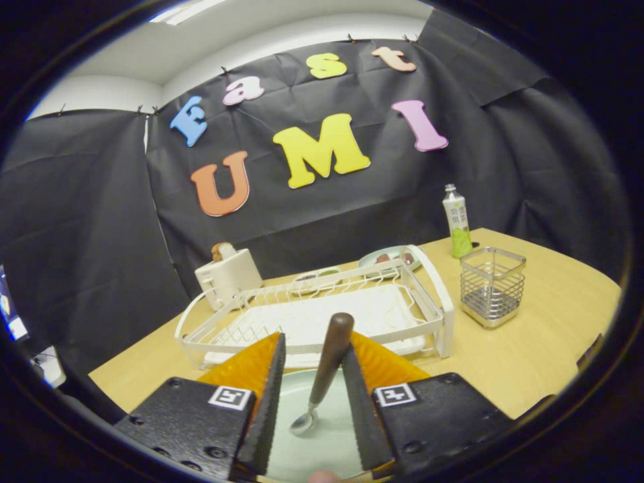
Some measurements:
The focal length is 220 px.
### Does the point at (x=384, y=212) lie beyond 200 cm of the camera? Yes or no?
No.

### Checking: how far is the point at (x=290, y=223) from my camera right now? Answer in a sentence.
From the viewpoint of this photo, the point at (x=290, y=223) is 86.8 cm away.

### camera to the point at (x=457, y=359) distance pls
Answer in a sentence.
The distance from the camera to the point at (x=457, y=359) is 19.6 cm.

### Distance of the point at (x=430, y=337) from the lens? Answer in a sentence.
From the lens, the point at (x=430, y=337) is about 26.6 cm away.

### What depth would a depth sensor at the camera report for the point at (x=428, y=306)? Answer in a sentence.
Measured from the camera, the point at (x=428, y=306) is 29.2 cm away.

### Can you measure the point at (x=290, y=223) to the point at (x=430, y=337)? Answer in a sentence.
Measured point to point, the point at (x=290, y=223) and the point at (x=430, y=337) are 71.6 cm apart.

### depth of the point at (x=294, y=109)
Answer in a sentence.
Relative to the camera, the point at (x=294, y=109) sits at a depth of 79.3 cm.

